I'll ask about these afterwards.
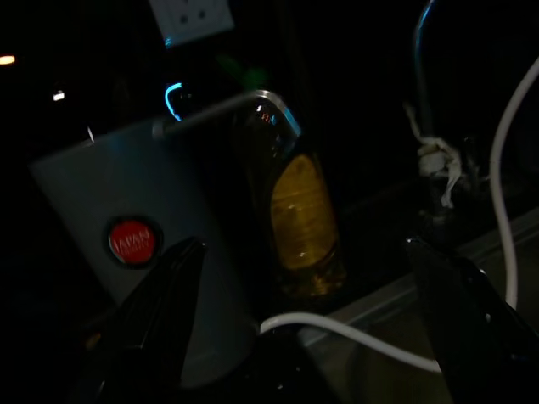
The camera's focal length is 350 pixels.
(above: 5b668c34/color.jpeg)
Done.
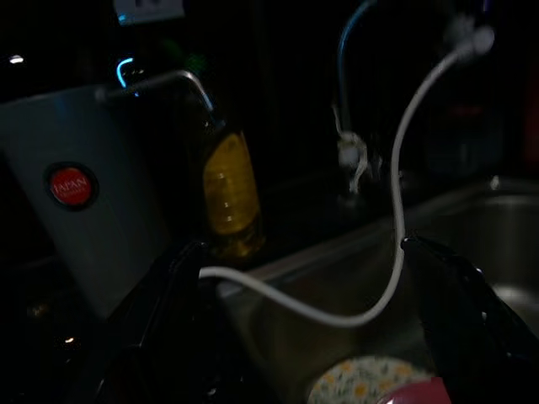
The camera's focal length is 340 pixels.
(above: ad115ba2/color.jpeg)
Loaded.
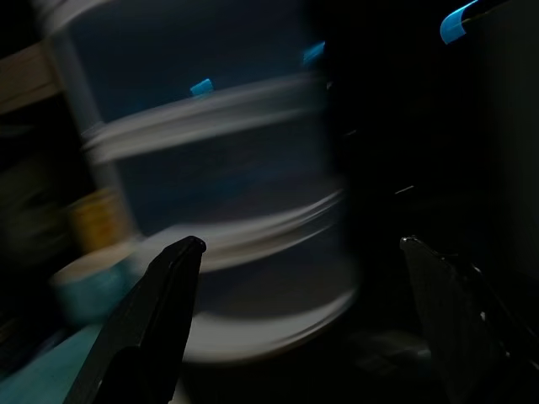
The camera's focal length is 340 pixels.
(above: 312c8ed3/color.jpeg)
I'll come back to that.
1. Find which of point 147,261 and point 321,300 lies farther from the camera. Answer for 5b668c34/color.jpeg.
point 321,300
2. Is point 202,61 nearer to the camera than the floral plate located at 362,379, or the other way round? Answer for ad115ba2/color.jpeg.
point 202,61
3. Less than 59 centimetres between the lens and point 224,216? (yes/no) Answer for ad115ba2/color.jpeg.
yes
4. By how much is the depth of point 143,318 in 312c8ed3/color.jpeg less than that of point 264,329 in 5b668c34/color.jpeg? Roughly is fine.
29 centimetres
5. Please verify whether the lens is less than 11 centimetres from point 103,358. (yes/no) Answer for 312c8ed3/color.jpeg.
yes
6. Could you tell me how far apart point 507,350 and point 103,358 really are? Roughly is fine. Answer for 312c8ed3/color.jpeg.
about 7 centimetres
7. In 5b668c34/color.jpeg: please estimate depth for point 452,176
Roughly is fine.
about 41 centimetres
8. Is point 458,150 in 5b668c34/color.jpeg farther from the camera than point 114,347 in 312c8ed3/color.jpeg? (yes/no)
yes
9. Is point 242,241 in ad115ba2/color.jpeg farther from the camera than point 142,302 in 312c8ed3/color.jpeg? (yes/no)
yes
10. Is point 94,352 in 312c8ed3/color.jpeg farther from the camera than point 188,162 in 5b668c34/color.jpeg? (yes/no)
no
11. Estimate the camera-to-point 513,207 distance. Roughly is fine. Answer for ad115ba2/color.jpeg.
about 53 centimetres
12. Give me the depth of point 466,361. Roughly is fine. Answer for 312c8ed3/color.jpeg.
about 7 centimetres
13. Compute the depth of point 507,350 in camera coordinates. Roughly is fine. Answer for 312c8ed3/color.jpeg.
about 6 centimetres
